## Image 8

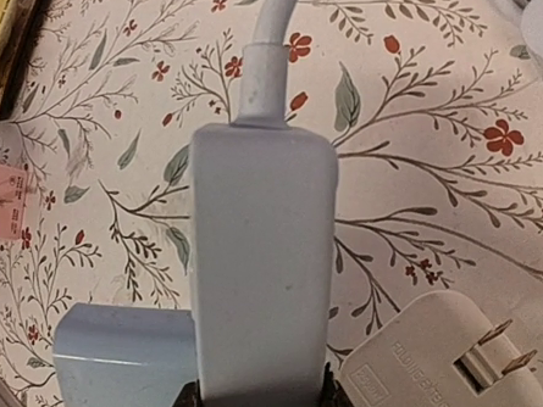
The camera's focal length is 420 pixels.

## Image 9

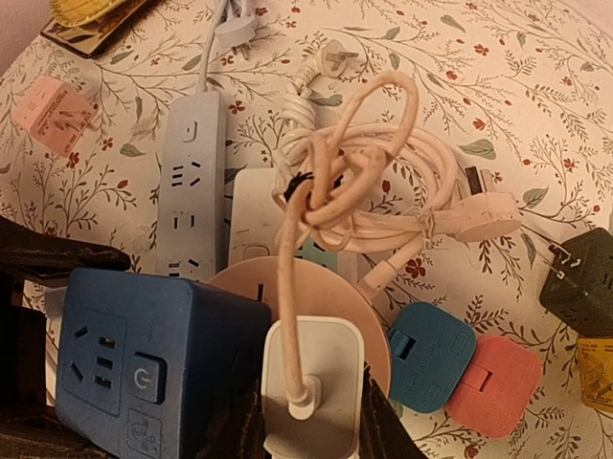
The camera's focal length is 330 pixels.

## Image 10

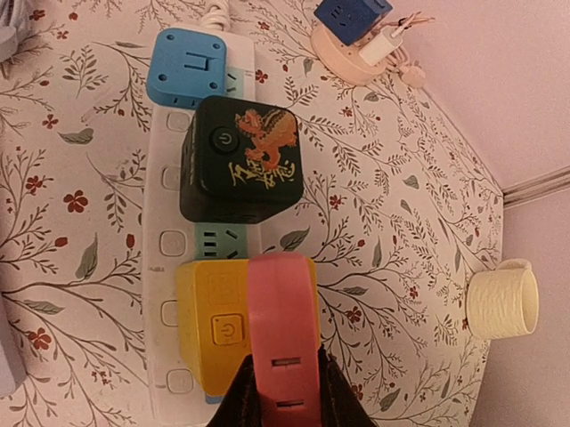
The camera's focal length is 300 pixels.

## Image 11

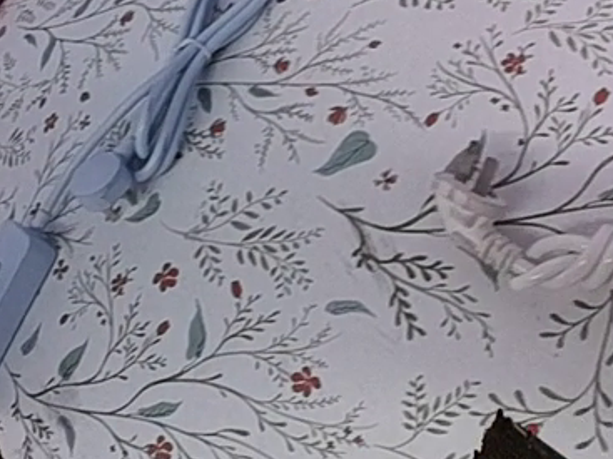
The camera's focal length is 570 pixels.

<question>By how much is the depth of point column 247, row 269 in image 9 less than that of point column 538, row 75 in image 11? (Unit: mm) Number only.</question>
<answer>124</answer>
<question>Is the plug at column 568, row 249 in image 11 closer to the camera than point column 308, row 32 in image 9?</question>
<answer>yes</answer>
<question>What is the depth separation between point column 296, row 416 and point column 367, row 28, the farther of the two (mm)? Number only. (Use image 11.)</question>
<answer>56</answer>
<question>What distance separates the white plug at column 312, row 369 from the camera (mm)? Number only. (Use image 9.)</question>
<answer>81</answer>
